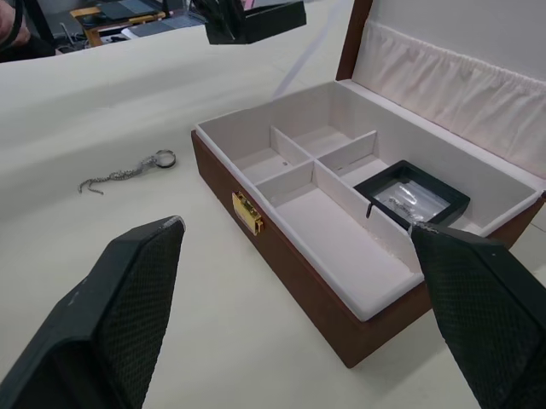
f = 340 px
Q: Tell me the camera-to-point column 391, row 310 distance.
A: Estimated at 17.1 cm.
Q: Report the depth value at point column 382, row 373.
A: The depth is 19.8 cm.
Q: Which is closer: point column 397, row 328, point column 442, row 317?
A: Point column 442, row 317 is nearer.
